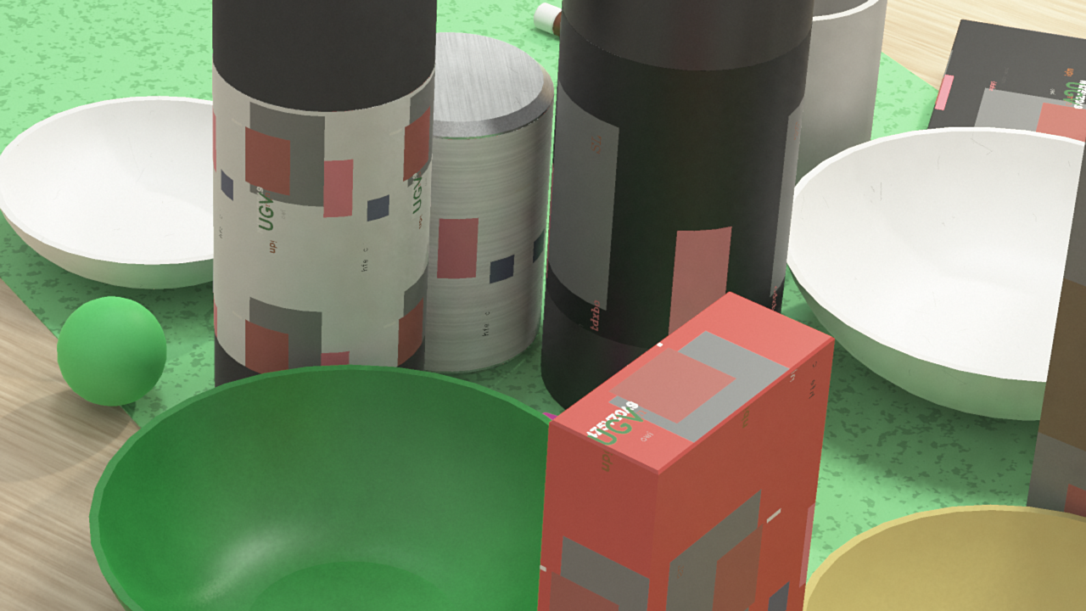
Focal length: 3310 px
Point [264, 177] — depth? 111.7 cm.
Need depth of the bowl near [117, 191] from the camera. 132.5 cm.
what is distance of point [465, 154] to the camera 117.9 cm.
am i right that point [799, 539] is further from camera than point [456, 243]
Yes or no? No.
